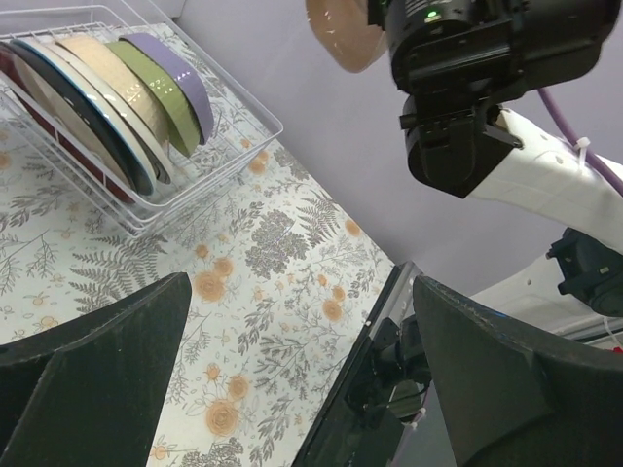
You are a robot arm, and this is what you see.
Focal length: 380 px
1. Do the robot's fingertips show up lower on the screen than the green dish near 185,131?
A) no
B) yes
B)
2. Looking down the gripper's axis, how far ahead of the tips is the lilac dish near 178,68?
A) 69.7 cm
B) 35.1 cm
B)
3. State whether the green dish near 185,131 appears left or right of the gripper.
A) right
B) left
B)
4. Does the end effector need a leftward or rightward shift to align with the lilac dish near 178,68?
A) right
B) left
B)
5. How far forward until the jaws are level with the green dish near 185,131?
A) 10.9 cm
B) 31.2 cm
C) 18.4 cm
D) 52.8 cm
B)
